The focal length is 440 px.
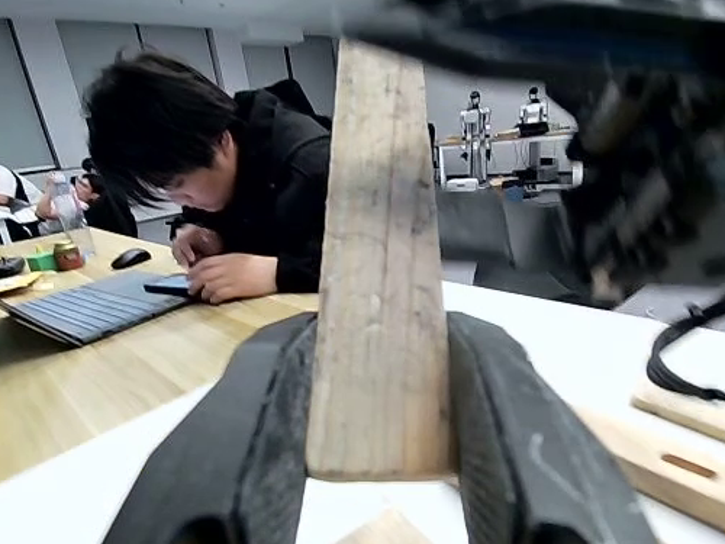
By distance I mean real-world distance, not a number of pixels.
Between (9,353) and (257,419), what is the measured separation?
719 mm

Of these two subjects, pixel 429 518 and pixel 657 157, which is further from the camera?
pixel 429 518

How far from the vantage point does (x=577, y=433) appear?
60mm

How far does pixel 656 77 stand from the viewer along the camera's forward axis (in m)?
0.122

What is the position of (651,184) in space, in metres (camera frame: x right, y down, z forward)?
(0.093, -0.028, 0.141)

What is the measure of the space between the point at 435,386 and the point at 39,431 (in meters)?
0.473

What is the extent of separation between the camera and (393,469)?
3.17 inches

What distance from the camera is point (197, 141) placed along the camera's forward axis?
67.3cm

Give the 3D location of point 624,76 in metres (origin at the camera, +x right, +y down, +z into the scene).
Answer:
(0.071, -0.053, 0.119)

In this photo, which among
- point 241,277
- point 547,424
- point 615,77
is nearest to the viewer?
point 547,424

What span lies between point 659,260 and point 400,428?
0.382ft

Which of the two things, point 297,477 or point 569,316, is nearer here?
point 297,477

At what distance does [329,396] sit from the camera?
8.7cm

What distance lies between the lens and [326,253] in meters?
0.106

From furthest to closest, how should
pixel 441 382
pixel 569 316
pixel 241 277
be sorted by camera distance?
pixel 241 277 → pixel 569 316 → pixel 441 382

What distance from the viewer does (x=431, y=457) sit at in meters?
0.082

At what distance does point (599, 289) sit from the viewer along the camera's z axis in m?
0.162

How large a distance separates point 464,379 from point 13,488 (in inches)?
15.94

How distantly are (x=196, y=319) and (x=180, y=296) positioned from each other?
118mm

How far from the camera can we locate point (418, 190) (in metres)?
0.117

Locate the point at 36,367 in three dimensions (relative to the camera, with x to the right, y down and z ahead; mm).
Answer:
(-401, 118, 547)

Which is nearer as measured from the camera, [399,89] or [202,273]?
[399,89]
